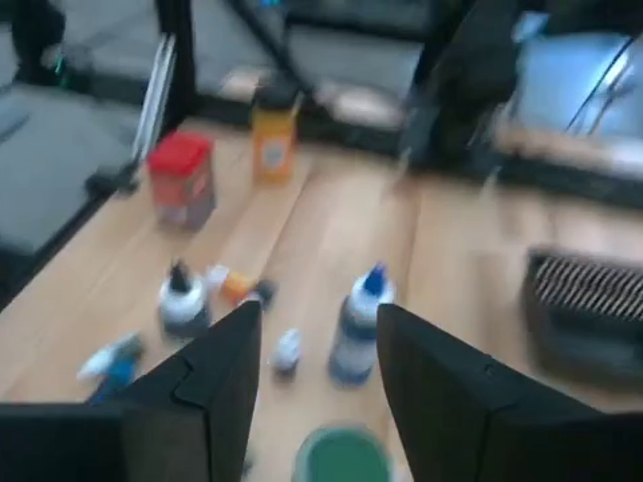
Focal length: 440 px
> If the lens is focused on the green-lidded jar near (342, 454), should I tell the photographer to turn the focus farther or nearer to sharpen the bottle near (354, 346)?
farther
> Moving straight from the camera at a steady speed, which of the green-lidded jar or the bottle near (354, 346) would be reached later?
the bottle
